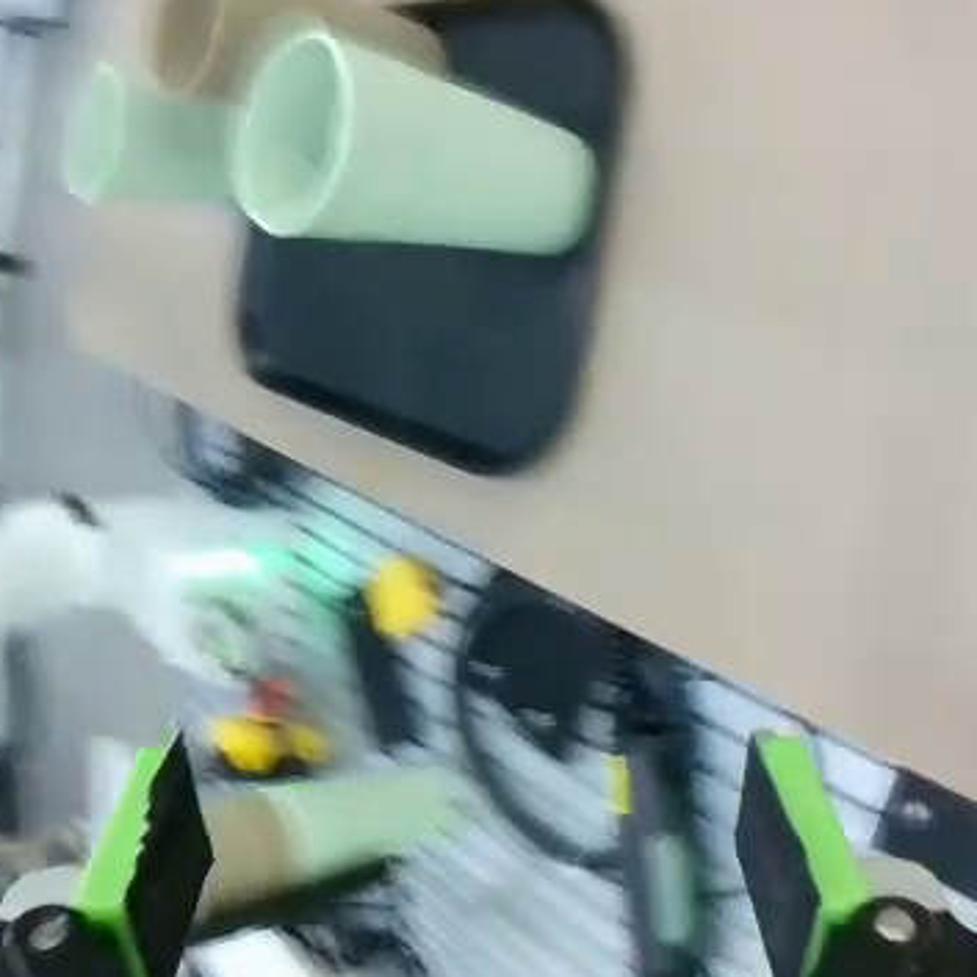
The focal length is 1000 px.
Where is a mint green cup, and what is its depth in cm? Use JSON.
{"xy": [355, 142], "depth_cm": 37.6}
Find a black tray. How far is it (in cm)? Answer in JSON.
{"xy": [449, 350], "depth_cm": 57.2}
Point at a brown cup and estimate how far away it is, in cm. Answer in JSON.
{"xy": [228, 1], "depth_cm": 45.2}
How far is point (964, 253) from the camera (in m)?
0.347
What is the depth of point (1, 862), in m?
3.335
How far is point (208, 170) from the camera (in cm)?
60.4
